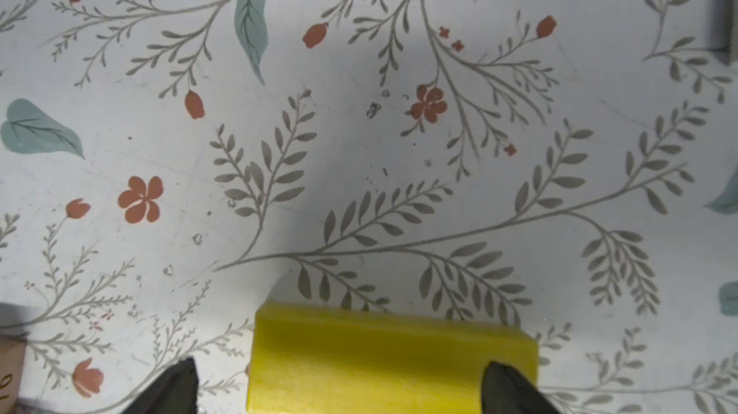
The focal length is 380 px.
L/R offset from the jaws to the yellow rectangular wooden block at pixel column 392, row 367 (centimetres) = right: 1.4
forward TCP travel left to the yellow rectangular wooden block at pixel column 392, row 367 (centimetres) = 1.8
